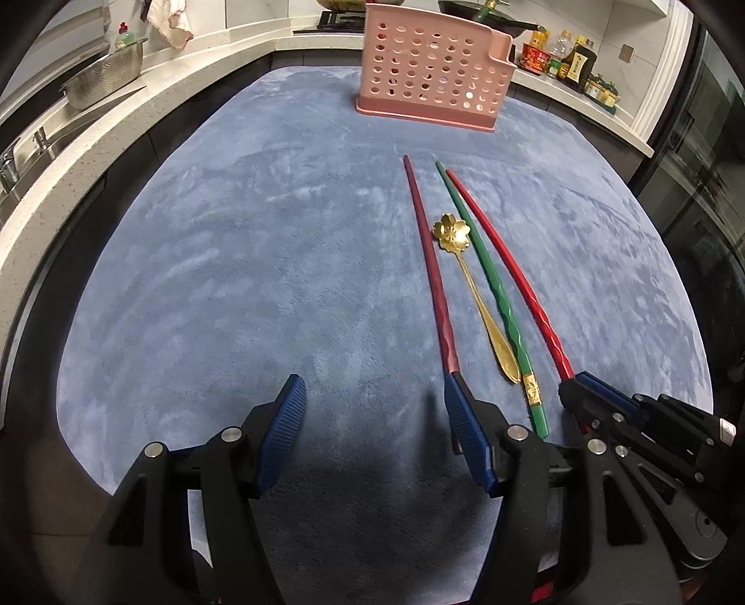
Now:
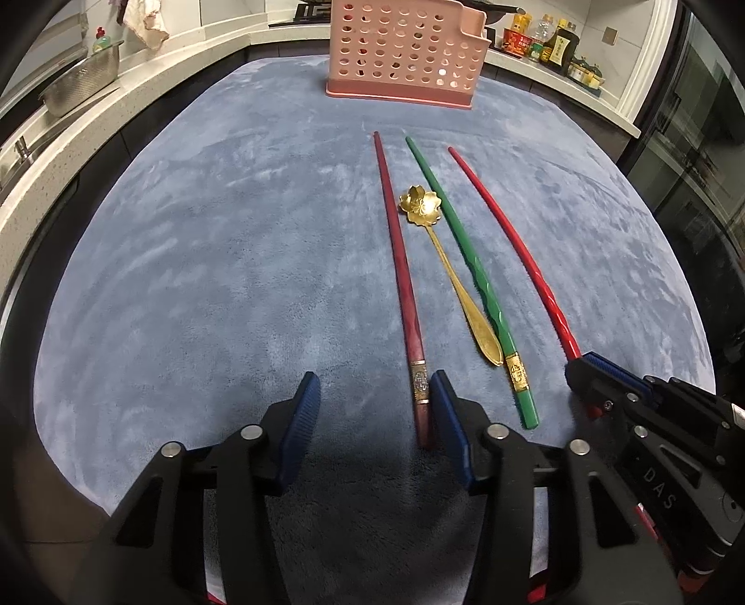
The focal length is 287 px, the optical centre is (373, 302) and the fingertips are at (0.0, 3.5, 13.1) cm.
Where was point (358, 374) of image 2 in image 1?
[398, 387]
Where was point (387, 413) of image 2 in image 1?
[420, 422]
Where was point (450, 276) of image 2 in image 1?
[476, 301]
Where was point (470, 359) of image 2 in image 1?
[492, 376]
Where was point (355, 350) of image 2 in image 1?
[395, 365]
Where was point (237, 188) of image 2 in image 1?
[279, 204]
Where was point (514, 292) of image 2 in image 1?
[532, 317]
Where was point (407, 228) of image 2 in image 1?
[440, 254]
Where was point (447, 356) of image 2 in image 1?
[473, 373]
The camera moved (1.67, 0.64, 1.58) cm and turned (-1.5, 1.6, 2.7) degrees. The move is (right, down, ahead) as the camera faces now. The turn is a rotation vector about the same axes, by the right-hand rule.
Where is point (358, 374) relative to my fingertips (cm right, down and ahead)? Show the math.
Same point in image 1: (398, 387)
Lens distortion: small
With the camera's turn undone = (398, 387) rotated by (1.5, -1.6, -2.7) degrees = (394, 378)
Shift in x = 394 - 358 = 36 px
Pixels from centre = 394 - 373 = 21 px
Depth = (focal length × move right - pixels from centre × move ahead) / shift = (287 × 1.67 - 21 × 1.58) / 36 = (479.29 - 33.18) / 36 = 446.11 / 36 = 12.4 cm
Right of the camera = (x - centre x) × depth / focal length = (358 - 373) × 12.4 / 287 = -0.6 cm
Down from the camera = (y - centre y) × depth / focal length = (374 - 302) × 12.4 / 287 = 3.1 cm
Offset = (right, down, depth) - fingertips = (-0.6, 3.1, 12.4) - (0.0, 3.5, 13.1) = (-0.6, -0.4, -0.7) cm
Would the fingertips close on that exact spot? yes
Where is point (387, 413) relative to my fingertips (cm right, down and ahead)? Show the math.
Same point in image 1: (420, 422)
Lens distortion: too large to triangulate
Depth by eye ≈ 11.8 cm
Right of the camera ≈ 0.6 cm
Down from the camera ≈ 4.8 cm
Offset = (right, down, depth) - fingertips = (0.6, 4.8, 11.8) - (0.0, 3.5, 13.1) = (0.6, 1.3, -1.3) cm
Would the fingertips close on that exact spot? yes
